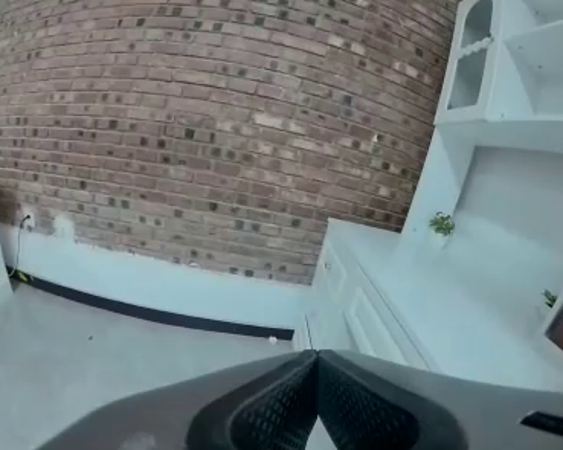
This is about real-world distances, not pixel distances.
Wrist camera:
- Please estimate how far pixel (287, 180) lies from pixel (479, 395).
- Just about 98.3 cm.
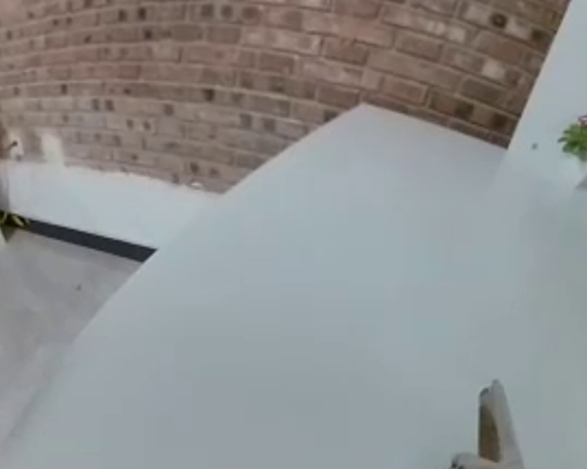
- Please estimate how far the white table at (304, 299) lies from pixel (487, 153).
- Just about 58.3 cm.
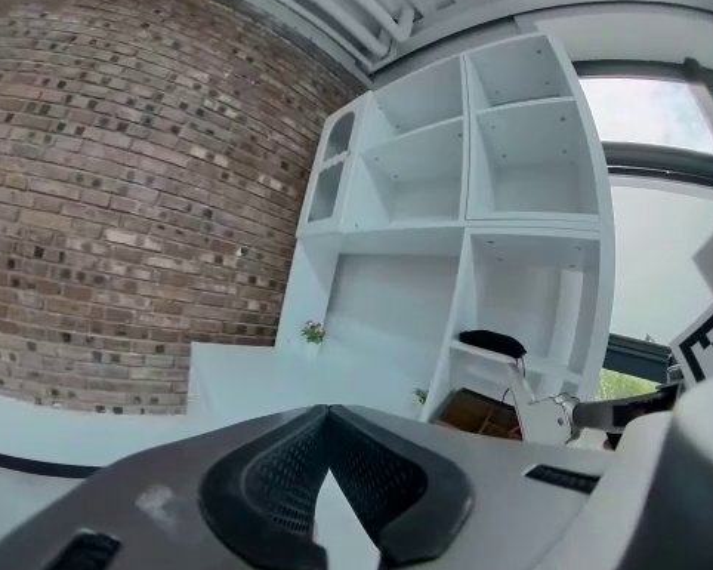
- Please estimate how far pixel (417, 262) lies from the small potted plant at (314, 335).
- Just about 51.7 cm.
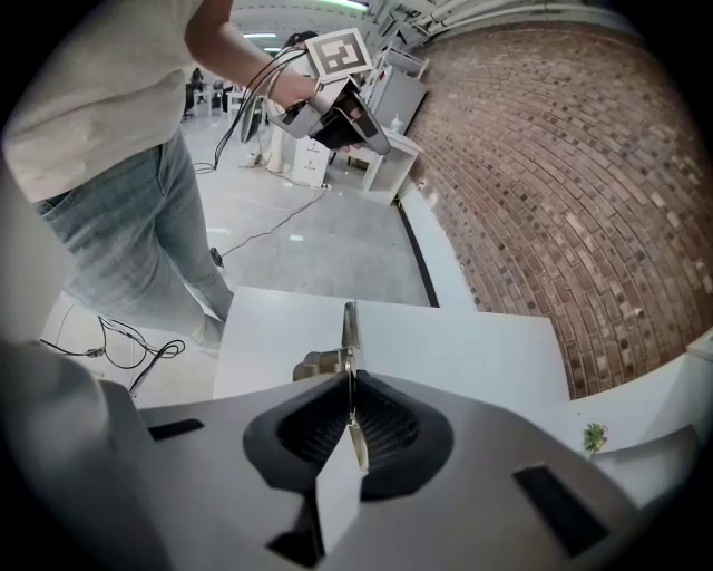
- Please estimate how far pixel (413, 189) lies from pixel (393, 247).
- Just about 79.5 cm.
